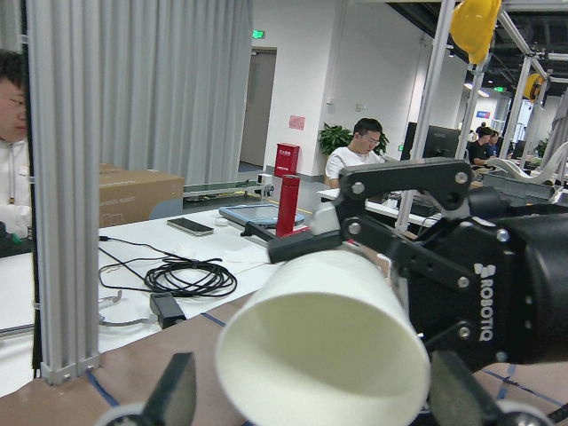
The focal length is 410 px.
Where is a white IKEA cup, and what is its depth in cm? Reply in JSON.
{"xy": [322, 350], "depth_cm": 20.3}
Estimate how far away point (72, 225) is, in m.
0.48
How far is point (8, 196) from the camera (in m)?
1.31
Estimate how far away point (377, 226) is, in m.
0.20
